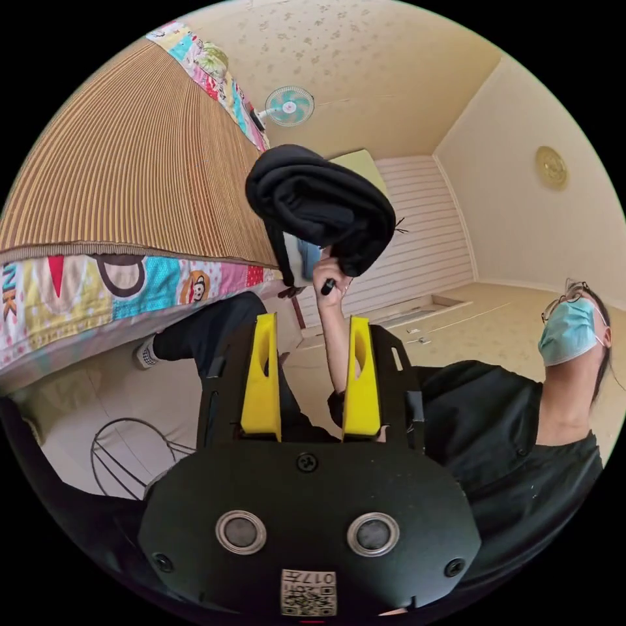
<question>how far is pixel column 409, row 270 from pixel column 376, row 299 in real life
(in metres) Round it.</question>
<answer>0.72 metres</answer>
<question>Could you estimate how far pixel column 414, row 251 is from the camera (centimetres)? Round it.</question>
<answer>260 centimetres</answer>
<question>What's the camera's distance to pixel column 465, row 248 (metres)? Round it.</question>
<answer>2.46 metres</answer>
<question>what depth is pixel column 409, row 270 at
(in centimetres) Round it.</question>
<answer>269 centimetres</answer>
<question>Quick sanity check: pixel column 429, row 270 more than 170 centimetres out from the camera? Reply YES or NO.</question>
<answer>YES</answer>
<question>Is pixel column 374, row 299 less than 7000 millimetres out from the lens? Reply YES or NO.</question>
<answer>YES</answer>
